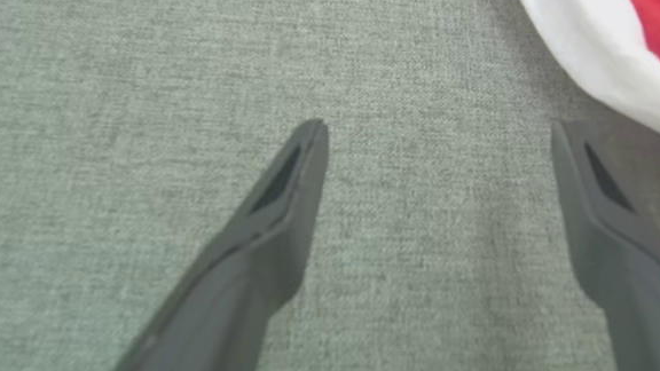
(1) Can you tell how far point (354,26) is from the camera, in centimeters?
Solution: 15.9 centimeters from the camera.
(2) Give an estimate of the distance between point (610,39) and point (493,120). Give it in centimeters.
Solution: My estimate is 3.8 centimeters.
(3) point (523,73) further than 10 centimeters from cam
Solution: Yes.
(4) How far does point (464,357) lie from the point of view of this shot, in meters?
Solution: I'd estimate 0.120 meters.
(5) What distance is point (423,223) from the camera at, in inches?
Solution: About 5.2 inches from the camera.
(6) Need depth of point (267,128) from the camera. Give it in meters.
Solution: Depth: 0.144 meters.
